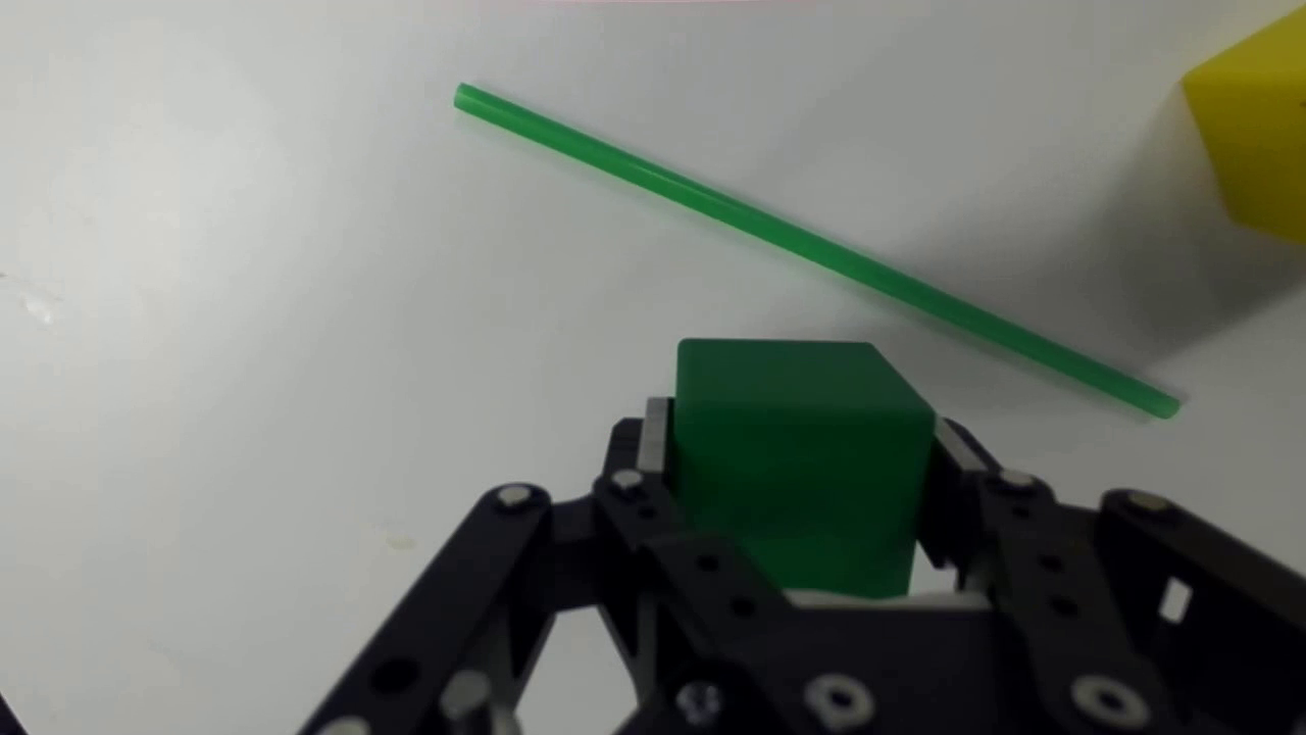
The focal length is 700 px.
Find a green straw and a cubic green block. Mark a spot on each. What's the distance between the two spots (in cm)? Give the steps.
Green straw: at (816, 250), depth ≈ 22.2 cm
Cubic green block: at (801, 472), depth ≈ 14.8 cm
Gap across the image ≈ 6.3 cm
Depth gap = 22.2 - 14.8 = 7.4 cm
Total distance = √(gap across the image² + depth gap²) = √(6.3² + 7.4²) = 9.7 cm
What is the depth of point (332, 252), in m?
0.246
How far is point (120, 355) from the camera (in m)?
0.276
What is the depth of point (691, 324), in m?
0.241
